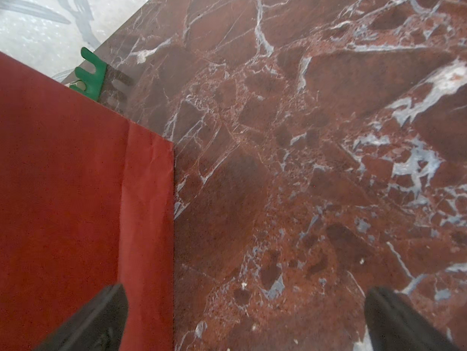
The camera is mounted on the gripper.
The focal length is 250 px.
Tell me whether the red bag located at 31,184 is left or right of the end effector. Easy: left.
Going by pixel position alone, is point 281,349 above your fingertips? No.
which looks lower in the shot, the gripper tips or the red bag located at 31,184 In the shot, the gripper tips appear lower than the red bag located at 31,184.
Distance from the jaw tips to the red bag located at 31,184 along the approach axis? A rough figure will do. 6 cm forward.
